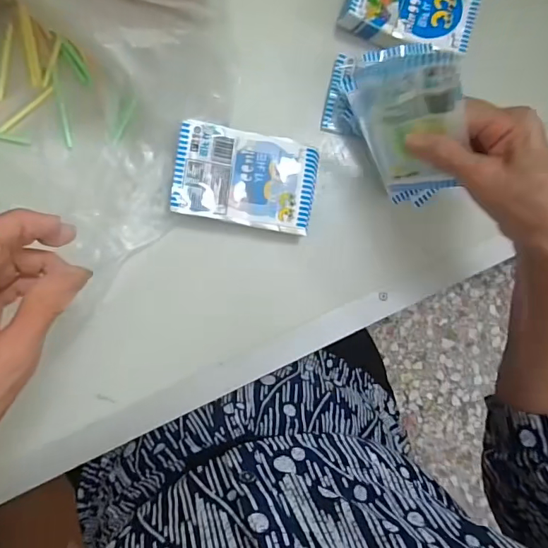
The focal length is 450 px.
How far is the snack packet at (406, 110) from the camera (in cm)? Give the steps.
Edges: (408, 54), (408, 191)
Actual size ≈ 9.7 cm
Apparent size = 191 - 54 = 137 px
Distance = focal length × actual size / apparent size = 450 × 9.7 / 137 = 31.9 cm
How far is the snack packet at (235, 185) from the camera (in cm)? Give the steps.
Edges: (174, 164), (315, 191)
Actual size ≈ 11.4 cm
Apparent size = √((315 - 174)² + (191 - 164)²) = 144 px
Distance = focal length × actual size / apparent size = 450 × 11.4 / 144 = 35.6 cm
